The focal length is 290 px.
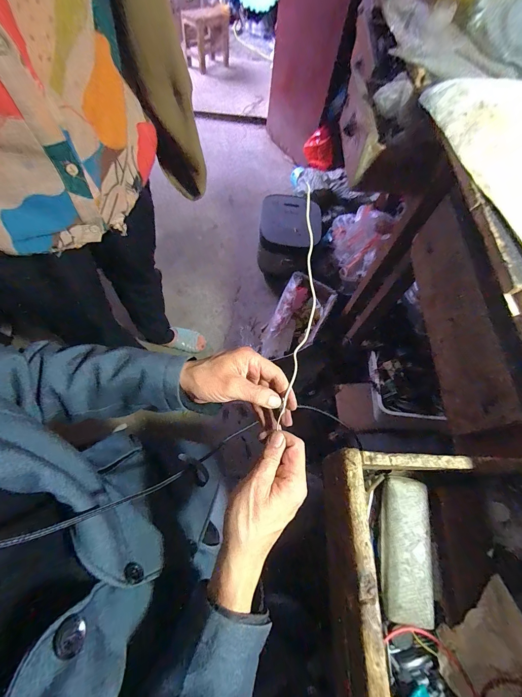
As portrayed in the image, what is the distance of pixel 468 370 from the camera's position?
0.44 meters

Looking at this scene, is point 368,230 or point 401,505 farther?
point 368,230

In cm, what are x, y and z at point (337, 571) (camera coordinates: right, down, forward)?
(19.3, 55.9, 71.6)

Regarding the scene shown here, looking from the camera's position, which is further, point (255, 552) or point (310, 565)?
point (310, 565)

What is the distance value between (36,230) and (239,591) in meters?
0.45

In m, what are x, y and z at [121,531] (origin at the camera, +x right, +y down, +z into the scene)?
(-0.157, 0.207, 0.322)

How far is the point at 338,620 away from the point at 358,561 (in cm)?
54.3

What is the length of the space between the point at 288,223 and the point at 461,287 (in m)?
0.90

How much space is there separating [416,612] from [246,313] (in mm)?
1072

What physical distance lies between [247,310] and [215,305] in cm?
14.5

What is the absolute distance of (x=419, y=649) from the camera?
1.081 ft

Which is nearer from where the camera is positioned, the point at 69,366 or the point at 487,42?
the point at 69,366

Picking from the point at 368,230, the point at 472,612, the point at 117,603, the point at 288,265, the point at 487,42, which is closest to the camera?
the point at 117,603

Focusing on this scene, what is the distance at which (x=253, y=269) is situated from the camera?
131.2 cm

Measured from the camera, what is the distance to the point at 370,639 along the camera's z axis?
25.8 cm

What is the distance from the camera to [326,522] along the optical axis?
2.629 ft

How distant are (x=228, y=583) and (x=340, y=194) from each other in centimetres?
136.6

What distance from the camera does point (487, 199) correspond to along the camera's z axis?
0.39 metres

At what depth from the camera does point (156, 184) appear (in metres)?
1.42

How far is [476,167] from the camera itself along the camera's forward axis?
423 mm

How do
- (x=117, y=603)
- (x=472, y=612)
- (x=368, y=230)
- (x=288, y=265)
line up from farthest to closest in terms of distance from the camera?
1. (x=288, y=265)
2. (x=368, y=230)
3. (x=472, y=612)
4. (x=117, y=603)

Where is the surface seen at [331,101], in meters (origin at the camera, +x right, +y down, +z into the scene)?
(0.336, -1.171, 1.355)

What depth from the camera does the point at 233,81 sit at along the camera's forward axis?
78.27 inches
